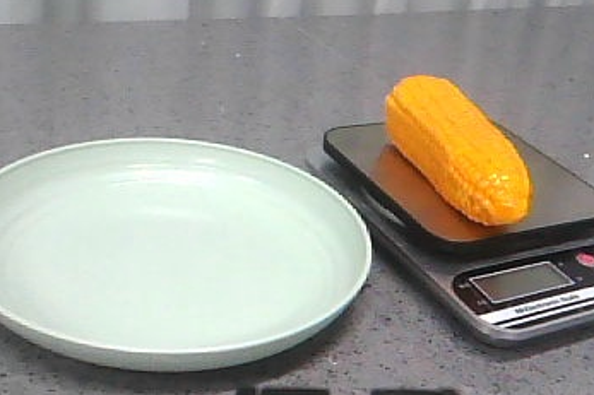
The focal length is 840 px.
If the corn slid sideways at a constant speed, which way, right or left, would get it out of the photo later?
left
Of the right or left border of the picture, which does the corn sit nearer to?
right
